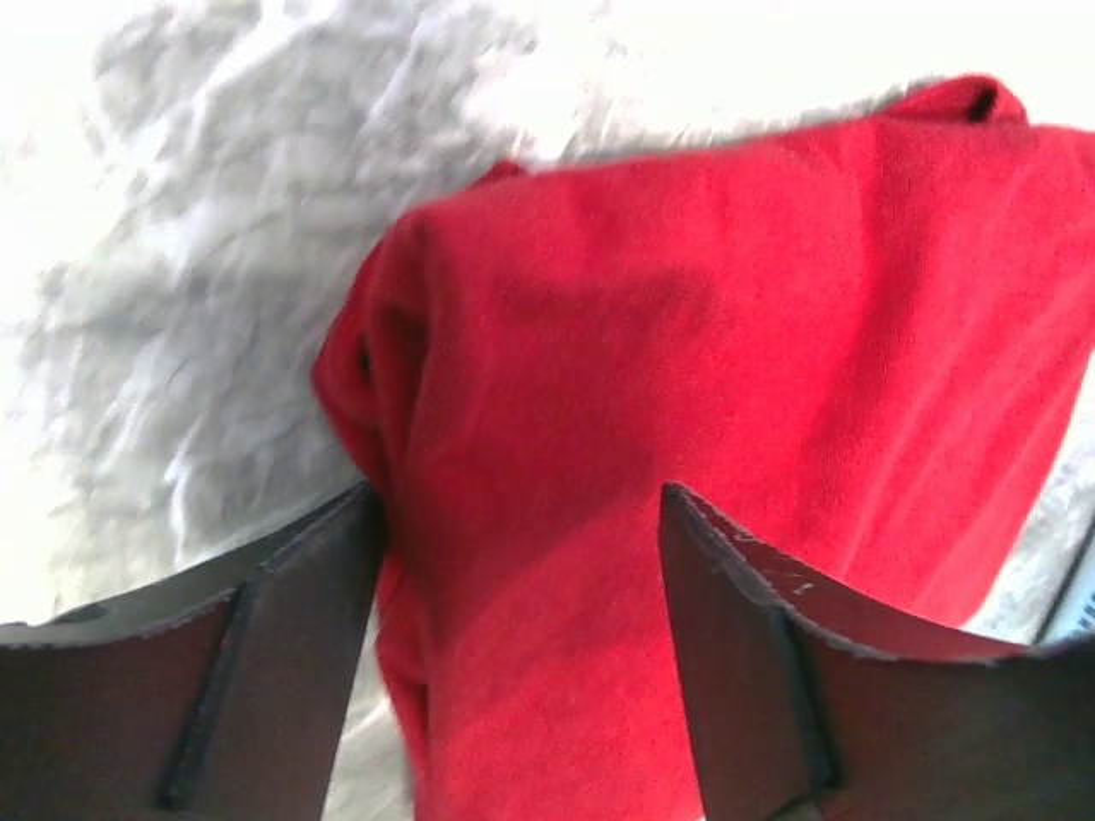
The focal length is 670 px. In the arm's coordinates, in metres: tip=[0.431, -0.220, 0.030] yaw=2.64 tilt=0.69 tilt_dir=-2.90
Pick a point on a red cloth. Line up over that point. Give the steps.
Red cloth: pixel (827, 325)
Where the gripper would land: (518, 494)
Error right in the picture ~ 0.080 m
Error up in the picture ~ 0.030 m
Picture right, in the arm's axes = (cos(yaw), sin(yaw)) = (cos(2.64), sin(2.64)) = (-0.877, 0.481)
Picture up, in the arm's axes = (-sin(yaw), cos(yaw)) = (-0.481, -0.877)
Move = error right * picture right + error up * picture up = 0.080 * (-0.877, 0.481) + 0.030 * (-0.481, -0.877) = (-0.085, 0.012) m
Goal = tip + move = (0.431, -0.220) + (-0.085, 0.012) = (0.346, -0.208) m
Length of the move = sqrt((-0.085)**2 + 0.012**2) = 0.086 m
Already lined up (within 0.02 m)? 0.086 >= 0.02, so no
